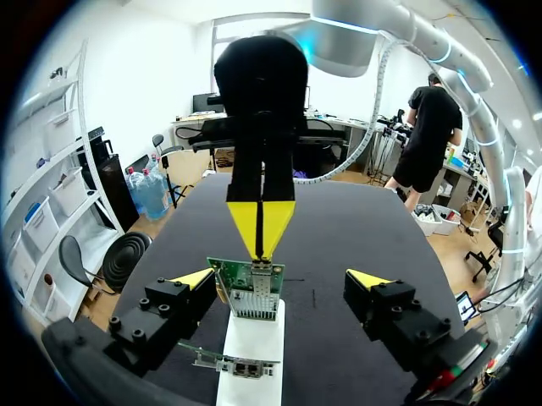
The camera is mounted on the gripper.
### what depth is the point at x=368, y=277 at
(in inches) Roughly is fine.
Approximately 4 inches

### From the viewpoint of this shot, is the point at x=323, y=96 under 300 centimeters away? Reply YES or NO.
YES

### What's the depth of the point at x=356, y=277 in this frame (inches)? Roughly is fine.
Approximately 4 inches

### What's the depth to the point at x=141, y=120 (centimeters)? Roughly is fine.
Approximately 156 centimeters

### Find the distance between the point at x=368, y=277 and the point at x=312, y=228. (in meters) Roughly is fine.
Approximately 0.30 meters

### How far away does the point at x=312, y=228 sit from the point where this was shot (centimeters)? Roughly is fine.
Approximately 39 centimeters

